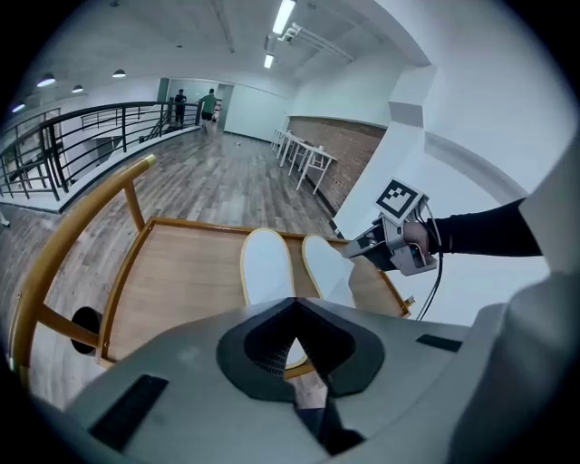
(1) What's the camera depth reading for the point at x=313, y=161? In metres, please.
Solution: 2.14 meters
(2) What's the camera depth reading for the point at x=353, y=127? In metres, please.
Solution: 1.78 meters
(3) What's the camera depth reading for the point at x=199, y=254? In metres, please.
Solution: 0.24 meters
